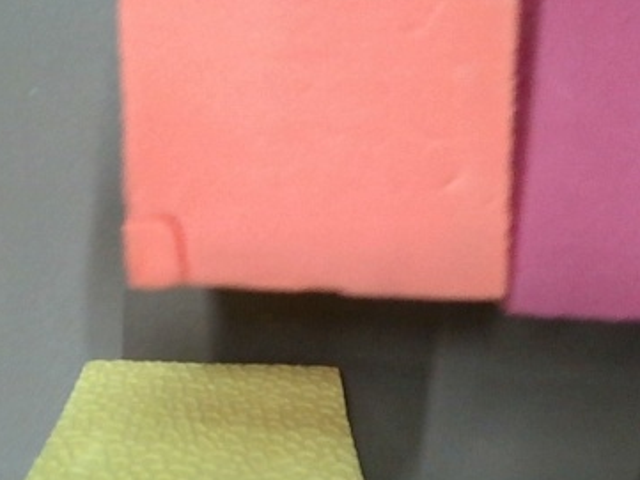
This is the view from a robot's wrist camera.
Between the orange block at <314, 100> and the spot at <57, 259>, the distance is 9.7 centimeters.
The distance from the camera to the spot at <628, 165> is 10.9 centimeters.
Between the spot at <337, 427> and the spot at <371, 427>, the distance is 4.1 centimeters.
The camera is separated from the orange block at <314, 100> by 10.9 centimeters.
Going straight from the spot at <461, 201> to the spot at <543, 144> covers 1.5 centimeters.
